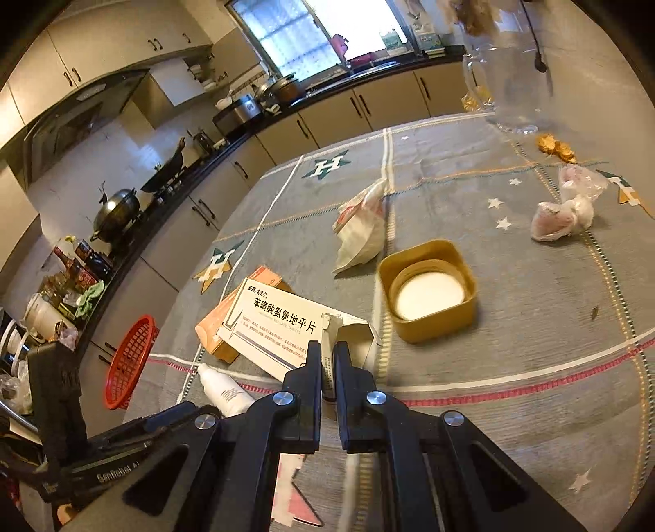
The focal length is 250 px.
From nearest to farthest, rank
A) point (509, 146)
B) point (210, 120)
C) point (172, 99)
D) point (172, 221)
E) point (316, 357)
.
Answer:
point (316, 357)
point (509, 146)
point (172, 221)
point (172, 99)
point (210, 120)

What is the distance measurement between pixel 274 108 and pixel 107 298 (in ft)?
5.79

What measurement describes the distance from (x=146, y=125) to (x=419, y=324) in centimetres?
203.2

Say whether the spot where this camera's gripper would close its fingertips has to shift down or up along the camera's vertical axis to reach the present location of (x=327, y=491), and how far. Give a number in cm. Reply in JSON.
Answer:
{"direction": "down", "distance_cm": 9.7}

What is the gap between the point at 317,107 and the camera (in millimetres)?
1227

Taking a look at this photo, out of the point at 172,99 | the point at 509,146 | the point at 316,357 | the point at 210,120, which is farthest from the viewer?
the point at 210,120

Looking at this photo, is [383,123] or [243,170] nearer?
[383,123]

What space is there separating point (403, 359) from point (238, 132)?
70.92 inches

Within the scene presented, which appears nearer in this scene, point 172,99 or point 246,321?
point 246,321

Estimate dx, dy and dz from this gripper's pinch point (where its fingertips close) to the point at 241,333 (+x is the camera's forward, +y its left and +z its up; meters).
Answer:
(0.035, 0.057, 0.002)

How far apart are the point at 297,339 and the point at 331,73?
2.10 m

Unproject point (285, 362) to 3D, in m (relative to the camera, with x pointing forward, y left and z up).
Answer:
(0.136, 0.021, -0.045)

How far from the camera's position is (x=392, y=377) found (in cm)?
15.6

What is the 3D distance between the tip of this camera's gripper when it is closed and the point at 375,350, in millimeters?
60

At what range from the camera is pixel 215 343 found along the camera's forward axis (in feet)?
0.73

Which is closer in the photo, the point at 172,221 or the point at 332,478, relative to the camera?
the point at 332,478

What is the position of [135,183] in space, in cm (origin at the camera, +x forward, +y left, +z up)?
(118.1, 120.1, 63.5)

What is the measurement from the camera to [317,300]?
234 millimetres

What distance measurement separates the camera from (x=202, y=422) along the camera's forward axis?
0.06 meters

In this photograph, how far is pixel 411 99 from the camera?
1.05 meters

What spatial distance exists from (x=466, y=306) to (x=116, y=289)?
1.02 m

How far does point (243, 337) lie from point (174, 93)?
1845mm

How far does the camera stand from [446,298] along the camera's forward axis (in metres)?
0.17

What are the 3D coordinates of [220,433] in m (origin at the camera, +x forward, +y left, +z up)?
(0.061, 0.031, -0.046)

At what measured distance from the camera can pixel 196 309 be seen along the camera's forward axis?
0.33 metres

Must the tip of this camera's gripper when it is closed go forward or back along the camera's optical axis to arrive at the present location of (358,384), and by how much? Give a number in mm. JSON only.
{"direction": "back", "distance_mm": 42}

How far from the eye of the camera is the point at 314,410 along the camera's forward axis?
0.08 m
